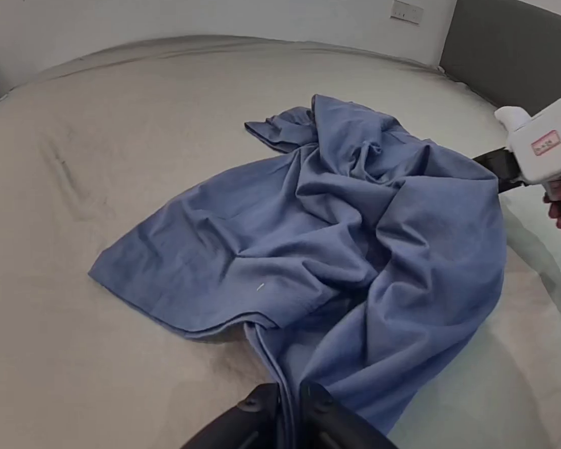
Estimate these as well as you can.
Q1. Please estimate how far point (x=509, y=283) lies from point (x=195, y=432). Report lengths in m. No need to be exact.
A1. 0.33m

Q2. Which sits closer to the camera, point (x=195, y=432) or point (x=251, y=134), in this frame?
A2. point (x=195, y=432)

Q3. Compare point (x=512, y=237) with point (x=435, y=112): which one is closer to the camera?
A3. point (x=512, y=237)

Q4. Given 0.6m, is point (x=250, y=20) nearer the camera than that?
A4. no

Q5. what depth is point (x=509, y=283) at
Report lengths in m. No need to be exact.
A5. 0.25m

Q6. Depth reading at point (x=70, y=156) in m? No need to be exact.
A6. 0.35m

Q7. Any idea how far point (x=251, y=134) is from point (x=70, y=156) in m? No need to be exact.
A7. 0.28m

